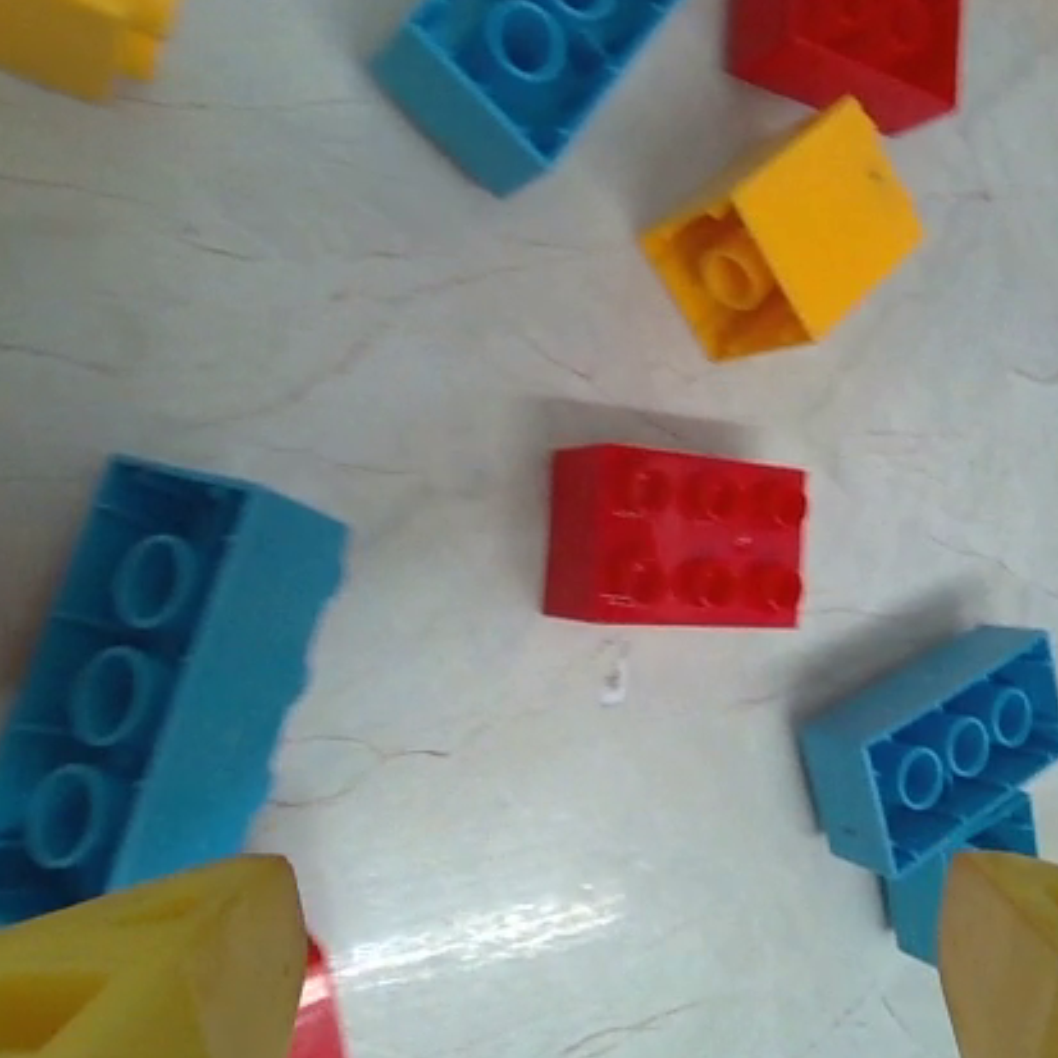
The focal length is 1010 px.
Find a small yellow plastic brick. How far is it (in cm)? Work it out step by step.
Location: (792, 236)
Edges: (683, 310), (894, 179)
Apparent size = sqrt((894 - 683)^2 + (310 - 179)^2) = 248 px
Real size: about 4.8 cm
Distance = focal length * real size / apparent size = 1010 * 4.8 / 248 = 19.5 cm
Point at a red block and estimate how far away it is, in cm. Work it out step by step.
Location: (662, 536)
Edges: (551, 530), (799, 547)
Apparent size = sqrt((799 - 551)^2 + (547 - 530)^2) = 249 px
Real size: about 4.9 cm
Distance = focal length * real size / apparent size = 1010 * 4.9 / 249 = 19.9 cm
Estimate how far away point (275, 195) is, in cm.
16.5
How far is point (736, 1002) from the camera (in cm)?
21.6
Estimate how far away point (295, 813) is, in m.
0.167
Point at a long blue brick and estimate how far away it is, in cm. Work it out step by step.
Location: (131, 754)
Edges: (30, 666), (268, 761)
Apparent size = sqrt((268 - 30)^2 + (761 - 666)^2) = 256 px
Real size: about 3.6 cm
Distance = focal length * real size / apparent size = 1010 * 3.6 / 256 = 14.2 cm
